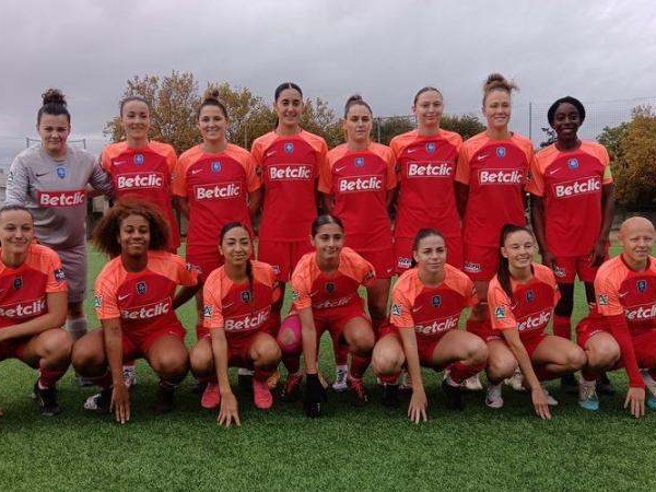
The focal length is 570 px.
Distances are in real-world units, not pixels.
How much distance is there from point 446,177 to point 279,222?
4.08ft

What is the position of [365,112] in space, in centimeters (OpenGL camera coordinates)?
(27, 97, -410)

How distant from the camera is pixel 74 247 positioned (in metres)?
4.03

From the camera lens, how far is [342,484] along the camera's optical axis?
240cm

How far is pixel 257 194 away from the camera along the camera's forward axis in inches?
169

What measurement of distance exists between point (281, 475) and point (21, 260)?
2.03m

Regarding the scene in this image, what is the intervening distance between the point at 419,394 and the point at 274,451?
912 mm

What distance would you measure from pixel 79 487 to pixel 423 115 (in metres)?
3.10

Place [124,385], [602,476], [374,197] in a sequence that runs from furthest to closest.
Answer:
[374,197] > [124,385] > [602,476]

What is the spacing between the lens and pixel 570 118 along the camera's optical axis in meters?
3.94

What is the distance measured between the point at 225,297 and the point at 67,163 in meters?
1.56

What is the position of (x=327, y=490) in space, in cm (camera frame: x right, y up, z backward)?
(0, -101, -235)

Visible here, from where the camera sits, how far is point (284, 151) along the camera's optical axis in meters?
4.14

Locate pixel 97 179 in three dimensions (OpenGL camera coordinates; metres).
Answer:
(-1.68, 0.48, -4.10)

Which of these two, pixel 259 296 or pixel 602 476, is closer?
pixel 602 476

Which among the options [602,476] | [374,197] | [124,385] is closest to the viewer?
[602,476]

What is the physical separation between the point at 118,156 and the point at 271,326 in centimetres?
169

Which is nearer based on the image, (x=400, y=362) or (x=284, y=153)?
(x=400, y=362)

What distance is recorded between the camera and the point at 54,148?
3.85m

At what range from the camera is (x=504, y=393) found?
375 cm

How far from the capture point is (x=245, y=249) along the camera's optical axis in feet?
11.2

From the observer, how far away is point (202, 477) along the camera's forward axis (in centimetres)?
247

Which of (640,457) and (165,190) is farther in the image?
(165,190)
